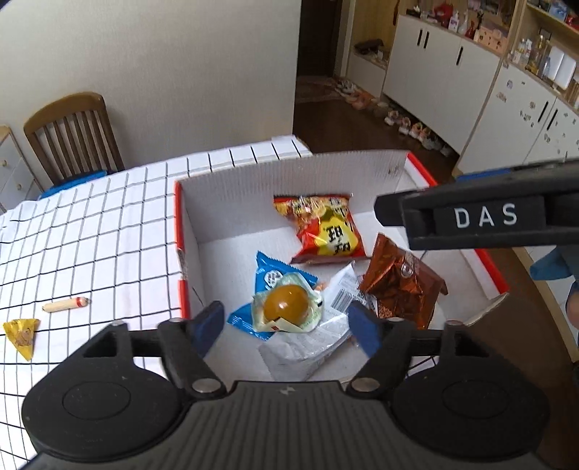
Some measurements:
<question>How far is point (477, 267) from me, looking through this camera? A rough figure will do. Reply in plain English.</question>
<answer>Depth: 0.2m.</answer>
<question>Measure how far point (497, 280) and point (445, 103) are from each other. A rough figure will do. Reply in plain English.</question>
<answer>Estimated: 1.9m.</answer>
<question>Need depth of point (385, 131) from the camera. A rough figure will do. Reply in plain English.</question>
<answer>That's 2.0m.</answer>
